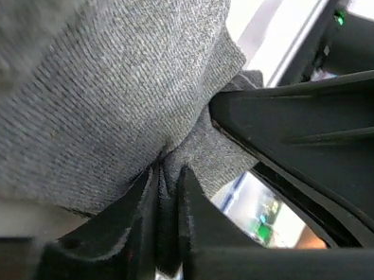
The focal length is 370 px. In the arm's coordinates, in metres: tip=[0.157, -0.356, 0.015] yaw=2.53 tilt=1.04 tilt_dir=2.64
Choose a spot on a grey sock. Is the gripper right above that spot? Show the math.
Grey sock: at (73, 42)
Going straight down, the gripper lands at: (170, 174)
Error right in the image ≈ -0.026 m
Error up in the image ≈ 0.071 m
Image right, in the arm's axes = (cos(yaw), sin(yaw)) = (cos(2.53), sin(2.53)) = (-0.819, 0.574)
Image up, in the arm's axes = (-sin(yaw), cos(yaw)) = (-0.574, -0.819)
Move = error right × image right + error up × image up = -0.026 × (-0.819, 0.574) + 0.071 × (-0.574, -0.819) = (-0.019, -0.073) m
Goal = tip + move = (0.157, -0.356) + (-0.019, -0.073) = (0.138, -0.429) m
Distance to move = √((-0.019)² + (-0.073)²) = 0.075 m
Lined up (within 0.02 m)? 0.075 ≥ 0.02, so no
